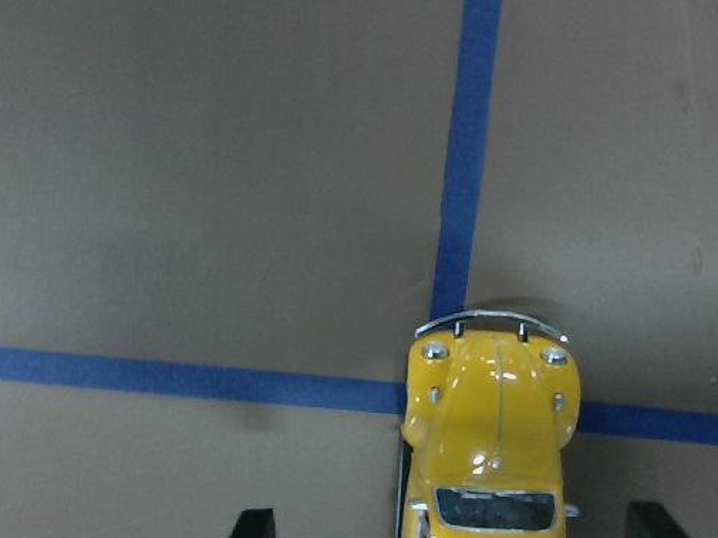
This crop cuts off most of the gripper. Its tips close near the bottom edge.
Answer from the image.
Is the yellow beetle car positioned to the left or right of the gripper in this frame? right
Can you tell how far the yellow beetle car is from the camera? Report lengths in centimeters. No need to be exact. 17
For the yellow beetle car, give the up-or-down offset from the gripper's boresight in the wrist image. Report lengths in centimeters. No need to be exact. 3 up
